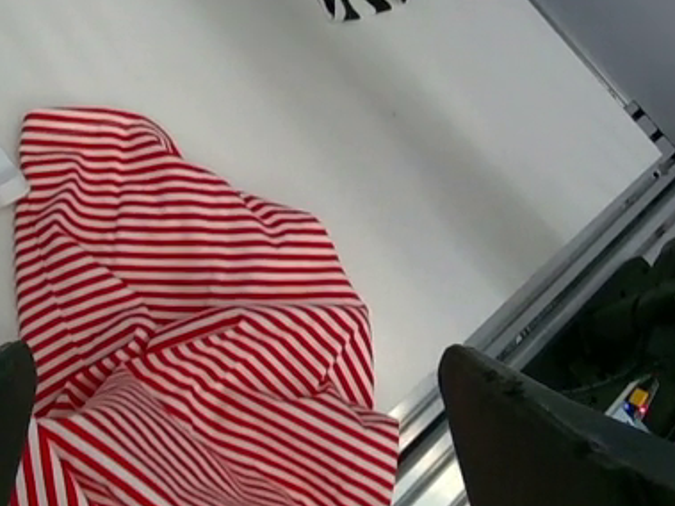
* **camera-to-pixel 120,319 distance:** 45 cm
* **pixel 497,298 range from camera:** 61 cm
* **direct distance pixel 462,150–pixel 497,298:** 14 cm
